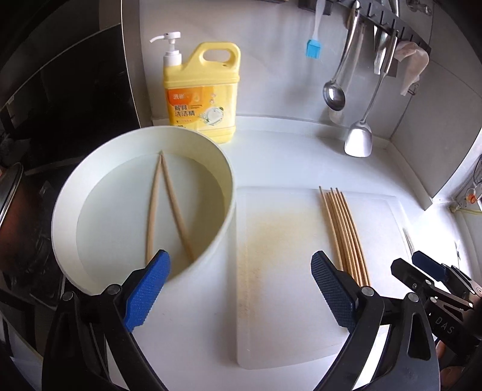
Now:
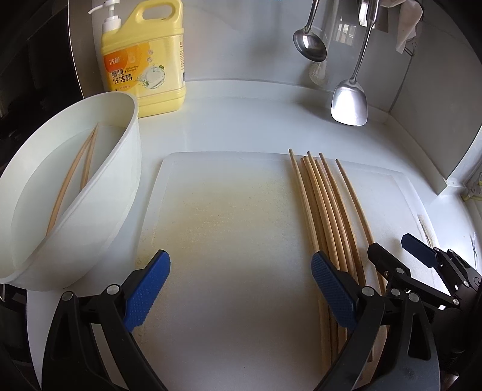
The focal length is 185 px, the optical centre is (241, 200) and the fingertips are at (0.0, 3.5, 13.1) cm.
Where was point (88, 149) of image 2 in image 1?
[163, 173]
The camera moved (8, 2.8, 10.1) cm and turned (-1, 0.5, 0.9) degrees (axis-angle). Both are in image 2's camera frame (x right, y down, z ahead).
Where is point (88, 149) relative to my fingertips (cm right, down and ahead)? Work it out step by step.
Same point in image 1: (163, 173)
Lens distortion: too large to triangulate
Estimated depth: about 18.4 cm
Right of the camera: about -21.3 cm
Down from the camera: about -7.2 cm
Offset = (right, down, depth) - fingertips = (-21.3, -7.2, 18.4) - (0.0, 3.5, 13.1) = (-21.3, -10.7, 5.3) cm
If I closed now, would that point be between the fingertips? no
